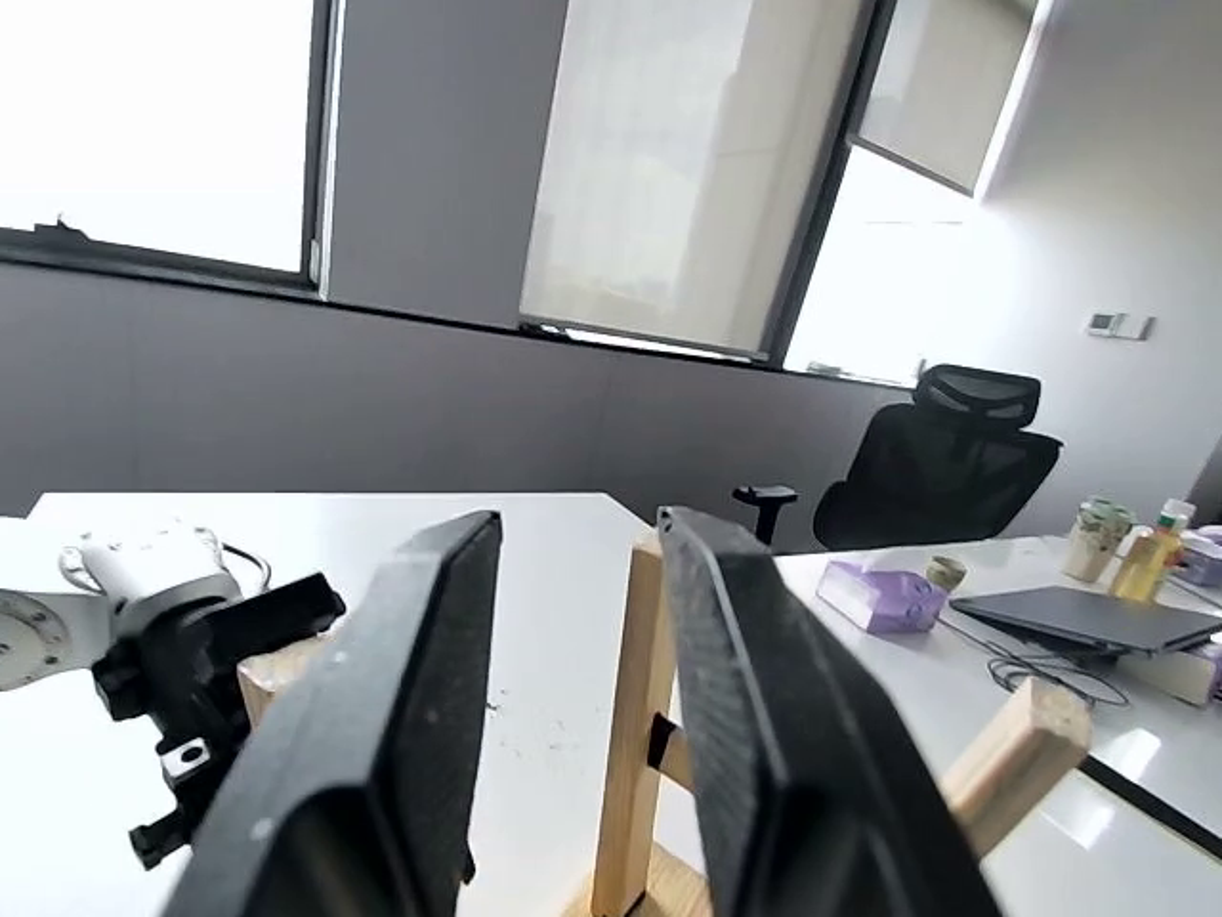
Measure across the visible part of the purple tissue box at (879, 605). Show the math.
Physical size ≈ 8.1 cm
Endpoints: (876, 633), (885, 571)
Apparent size = √((885 − 876)² + (633 − 571)²) = 63 px
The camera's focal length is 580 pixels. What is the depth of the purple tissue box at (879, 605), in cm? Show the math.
Depth = focal length × physical size / apparent size = 580 × 8.1 / 63 = 74.6 cm
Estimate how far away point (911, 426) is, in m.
1.703
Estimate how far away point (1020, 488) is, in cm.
151.9
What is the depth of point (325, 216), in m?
1.213
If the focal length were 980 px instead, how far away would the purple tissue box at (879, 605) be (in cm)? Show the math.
Depth = focal length × physical size / apparent size = 980 × 8.1 / 63 = 126.0 cm
